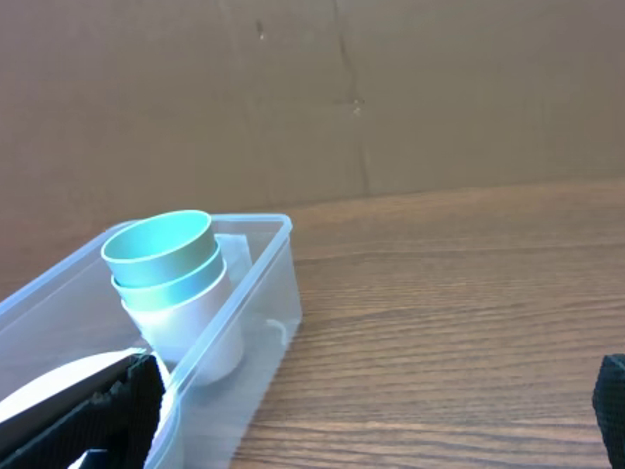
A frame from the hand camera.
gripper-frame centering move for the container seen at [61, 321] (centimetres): left by 24.9; down by 15.7
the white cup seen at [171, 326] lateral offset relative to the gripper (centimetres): left by 14.1
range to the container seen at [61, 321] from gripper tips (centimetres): 36.6
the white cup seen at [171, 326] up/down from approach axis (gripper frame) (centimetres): down by 13.1
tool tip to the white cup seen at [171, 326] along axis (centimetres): 18.2
